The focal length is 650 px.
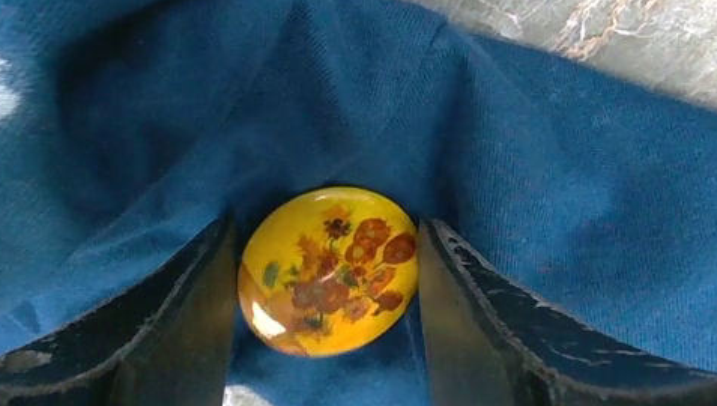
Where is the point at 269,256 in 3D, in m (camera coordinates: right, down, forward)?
(-0.019, 0.011, 0.136)

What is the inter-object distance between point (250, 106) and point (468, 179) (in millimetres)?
44

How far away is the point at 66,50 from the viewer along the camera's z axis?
79 mm

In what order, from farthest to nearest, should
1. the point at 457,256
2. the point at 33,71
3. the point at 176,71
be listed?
the point at 457,256 > the point at 176,71 > the point at 33,71

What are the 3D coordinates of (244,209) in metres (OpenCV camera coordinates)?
(-0.024, 0.001, 0.135)

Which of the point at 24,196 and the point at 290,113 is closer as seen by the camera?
the point at 24,196

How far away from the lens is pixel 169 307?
0.307ft

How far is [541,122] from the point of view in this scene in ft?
0.414

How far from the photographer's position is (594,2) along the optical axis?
130 mm

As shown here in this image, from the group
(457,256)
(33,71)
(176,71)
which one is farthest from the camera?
(457,256)

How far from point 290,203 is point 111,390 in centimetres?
7.1

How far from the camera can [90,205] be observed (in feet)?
0.294

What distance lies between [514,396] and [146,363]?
42mm

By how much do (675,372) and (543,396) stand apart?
17mm

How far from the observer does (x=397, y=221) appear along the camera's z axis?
0.447ft

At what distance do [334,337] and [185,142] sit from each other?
6.0cm

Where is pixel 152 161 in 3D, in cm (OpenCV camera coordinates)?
(-3.2, -0.6, 9.9)

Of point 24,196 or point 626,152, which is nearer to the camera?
point 24,196

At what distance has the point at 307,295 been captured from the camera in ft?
0.455

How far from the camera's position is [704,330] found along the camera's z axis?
0.120 m

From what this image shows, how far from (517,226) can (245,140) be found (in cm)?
5.4

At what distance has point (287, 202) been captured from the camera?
13.3cm

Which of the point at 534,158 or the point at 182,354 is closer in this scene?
the point at 182,354
